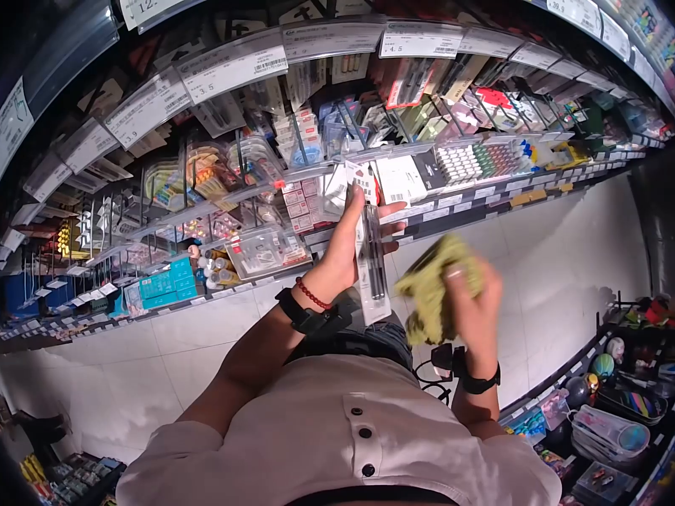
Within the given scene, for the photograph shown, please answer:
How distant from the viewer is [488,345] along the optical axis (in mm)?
241

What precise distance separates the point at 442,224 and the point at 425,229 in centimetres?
9.2

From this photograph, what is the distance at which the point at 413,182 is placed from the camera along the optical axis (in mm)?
668

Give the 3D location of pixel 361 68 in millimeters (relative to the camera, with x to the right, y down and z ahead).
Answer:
(39, -327, 373)

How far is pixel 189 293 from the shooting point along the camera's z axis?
41.40 inches

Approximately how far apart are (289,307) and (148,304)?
1.163m

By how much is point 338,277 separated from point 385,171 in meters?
0.459

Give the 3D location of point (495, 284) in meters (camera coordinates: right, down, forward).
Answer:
(0.158, 0.031, 0.225)

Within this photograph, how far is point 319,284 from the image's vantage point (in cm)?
30.7

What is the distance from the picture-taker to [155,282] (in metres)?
1.053

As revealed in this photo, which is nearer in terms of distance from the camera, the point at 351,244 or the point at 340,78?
the point at 351,244

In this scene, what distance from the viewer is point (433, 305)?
260mm

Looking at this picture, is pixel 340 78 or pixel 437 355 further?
pixel 340 78

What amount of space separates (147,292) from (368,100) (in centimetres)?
127.4

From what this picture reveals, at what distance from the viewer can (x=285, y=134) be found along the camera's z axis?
17.59 inches

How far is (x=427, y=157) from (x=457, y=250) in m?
0.572

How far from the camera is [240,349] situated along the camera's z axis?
31.9 centimetres

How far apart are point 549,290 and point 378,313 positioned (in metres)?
1.689

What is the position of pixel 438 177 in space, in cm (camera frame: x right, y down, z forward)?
(28.9, -21.7, 68.2)

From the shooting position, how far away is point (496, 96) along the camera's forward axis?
1.515ft
